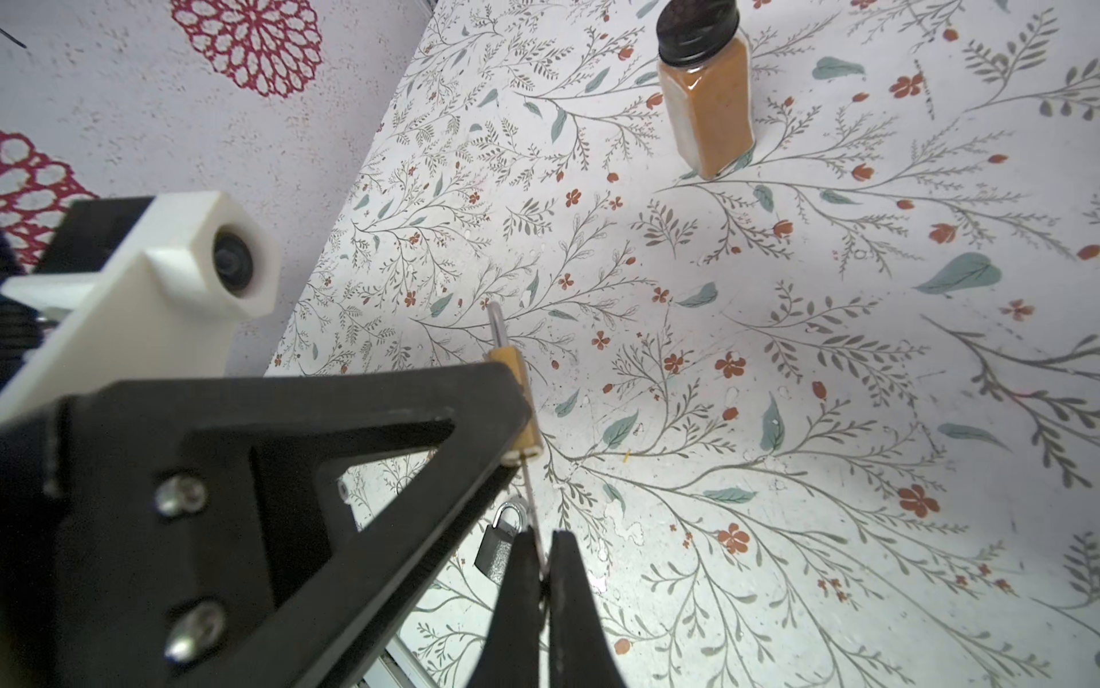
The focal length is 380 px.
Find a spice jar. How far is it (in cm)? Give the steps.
Location: (700, 39)
Endpoints: (663, 90), (749, 86)
Size in pixels = √((749 - 663)² + (90 - 86)²) = 86 px
Real size ≈ 5.2 cm
Depth = focal length × real size / size in pixels = 380 × 5.2 / 86 = 23.0 cm
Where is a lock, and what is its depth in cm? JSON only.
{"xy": [494, 550], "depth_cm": 28.0}
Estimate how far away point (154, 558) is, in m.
0.06
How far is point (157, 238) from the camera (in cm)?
10.5
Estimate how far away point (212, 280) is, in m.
0.11
